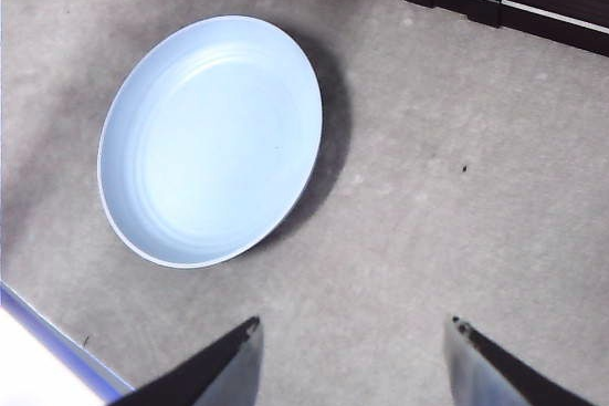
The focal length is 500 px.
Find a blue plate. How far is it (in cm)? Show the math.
Pixel: (211, 139)
Endpoints: (131, 248), (289, 37)
Apparent size = √((289 - 131)² + (248 - 37)²) = 264 px
True size ≈ 19.9 cm
Depth = focal length × true size / apparent size = 500 × 19.9 / 264 = 37.7 cm
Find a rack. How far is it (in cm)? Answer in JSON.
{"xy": [575, 14], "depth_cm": 31.5}
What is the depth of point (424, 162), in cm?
34.5
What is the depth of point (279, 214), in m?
0.363
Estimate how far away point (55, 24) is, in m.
0.503
